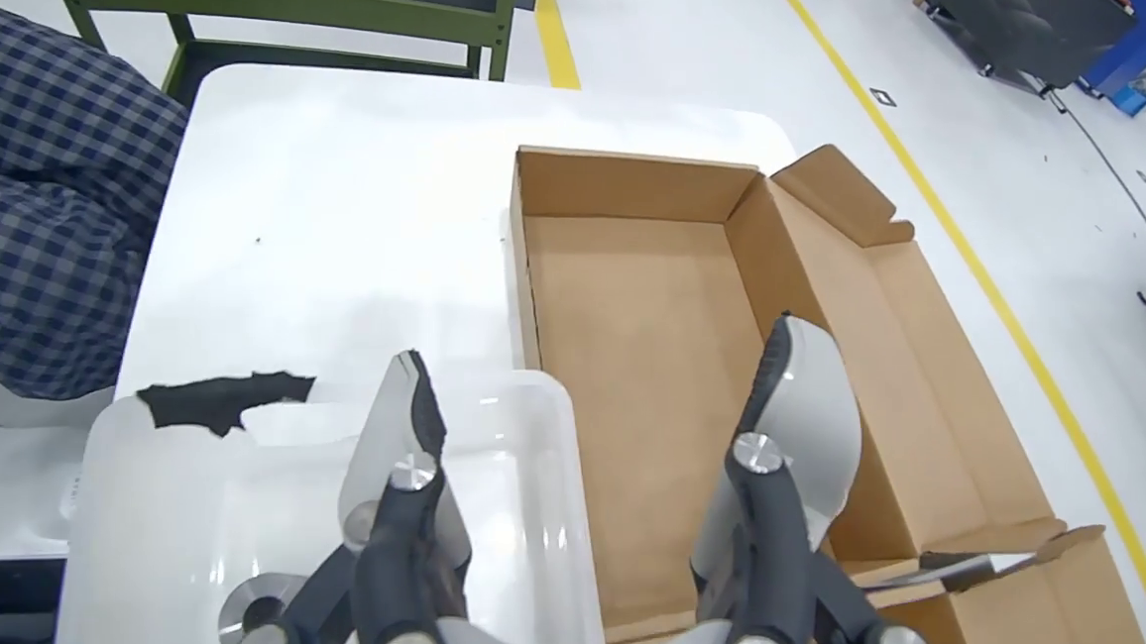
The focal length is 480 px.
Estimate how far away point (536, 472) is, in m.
0.280
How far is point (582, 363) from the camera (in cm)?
35.2
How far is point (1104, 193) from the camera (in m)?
2.498
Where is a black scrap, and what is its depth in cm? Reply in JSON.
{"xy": [228, 402], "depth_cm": 19.9}
